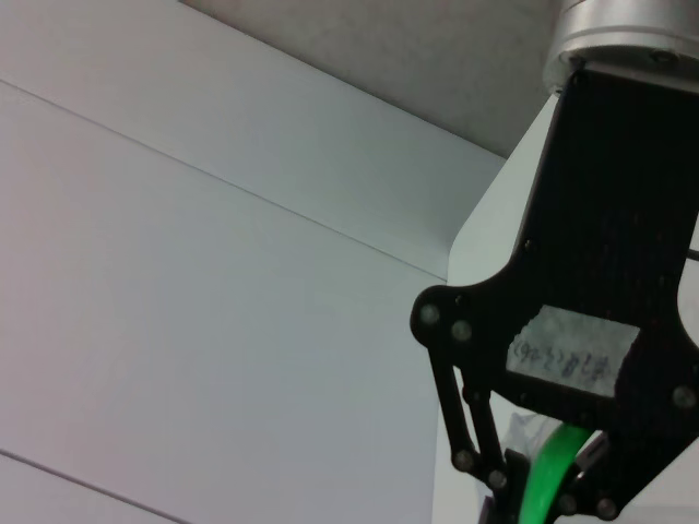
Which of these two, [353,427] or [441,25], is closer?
[353,427]

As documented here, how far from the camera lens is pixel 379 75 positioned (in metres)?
0.974

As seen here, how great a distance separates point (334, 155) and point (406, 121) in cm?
19.8

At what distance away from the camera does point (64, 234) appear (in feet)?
1.848

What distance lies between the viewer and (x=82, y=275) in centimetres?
54.5

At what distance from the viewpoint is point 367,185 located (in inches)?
33.22

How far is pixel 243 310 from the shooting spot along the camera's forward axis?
1.993 ft

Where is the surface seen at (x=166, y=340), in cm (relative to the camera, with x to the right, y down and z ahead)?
(-14.3, 6.2, 54.5)

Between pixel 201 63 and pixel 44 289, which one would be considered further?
pixel 201 63

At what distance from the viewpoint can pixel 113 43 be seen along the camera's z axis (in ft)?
2.533

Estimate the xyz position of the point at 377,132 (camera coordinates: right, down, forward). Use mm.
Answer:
(49, -187, 938)

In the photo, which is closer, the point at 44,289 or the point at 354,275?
the point at 44,289

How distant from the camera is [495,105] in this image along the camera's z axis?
3.307ft

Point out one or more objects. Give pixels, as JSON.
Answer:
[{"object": "zipper", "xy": [552, 473]}]

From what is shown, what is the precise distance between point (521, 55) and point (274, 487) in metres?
0.714

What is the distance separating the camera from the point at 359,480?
0.553 m

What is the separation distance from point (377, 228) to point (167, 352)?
0.334 meters

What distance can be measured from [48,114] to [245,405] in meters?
0.345
